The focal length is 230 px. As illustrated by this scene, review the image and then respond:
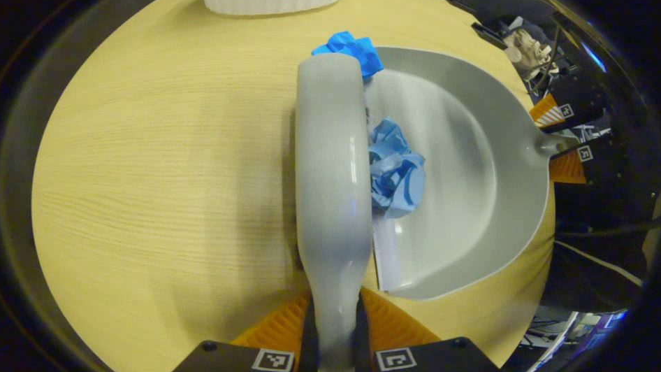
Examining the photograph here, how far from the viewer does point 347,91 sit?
10.5 centimetres

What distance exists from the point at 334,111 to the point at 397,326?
119 millimetres

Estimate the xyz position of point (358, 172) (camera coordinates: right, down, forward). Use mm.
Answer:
(13, -7, 100)

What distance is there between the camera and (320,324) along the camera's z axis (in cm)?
8.9

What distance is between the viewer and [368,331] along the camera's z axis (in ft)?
0.260

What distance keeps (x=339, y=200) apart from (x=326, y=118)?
0.143 feet

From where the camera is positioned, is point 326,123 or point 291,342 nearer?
point 291,342

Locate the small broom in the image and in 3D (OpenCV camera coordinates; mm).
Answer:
(333, 167), at (1, -9, 98)

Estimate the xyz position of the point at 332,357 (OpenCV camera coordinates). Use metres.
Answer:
(0.001, 0.093, 0.077)

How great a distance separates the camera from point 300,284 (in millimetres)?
149

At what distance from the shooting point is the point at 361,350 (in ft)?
0.210

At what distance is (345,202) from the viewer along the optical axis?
0.316ft

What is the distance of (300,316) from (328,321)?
0.016 metres

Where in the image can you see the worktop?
(165, 167)

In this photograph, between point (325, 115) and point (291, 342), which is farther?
point (325, 115)

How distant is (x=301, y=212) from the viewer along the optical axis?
0.102 metres

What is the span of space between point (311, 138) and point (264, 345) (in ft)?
0.350

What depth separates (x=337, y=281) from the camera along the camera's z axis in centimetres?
9.4

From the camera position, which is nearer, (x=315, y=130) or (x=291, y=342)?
(x=291, y=342)
